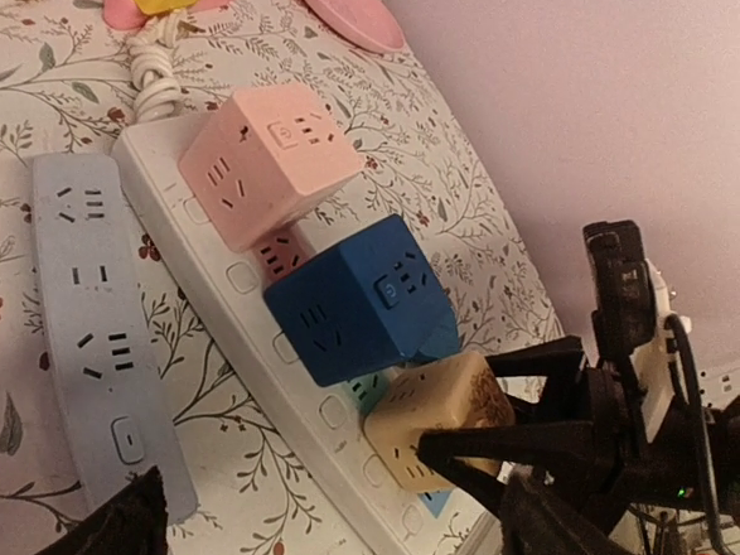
Would the blue cube near (357, 310) remain out ahead of the end effector after it moves 2.4 inches forward? (Y/N)

Y.

Should the jaws be shifted right to match up with the white power strip near (402, 524)? (Y/N)

Y.

how much up/down does the arm need to go, in the gripper's frame, to face the white power strip near (402, 524) straight on
Round it.

Down 5 inches.

How much does the wrist need to advance for the fingertips to be even with the white power strip near (402, 524)? Round it.

Around 3 inches.

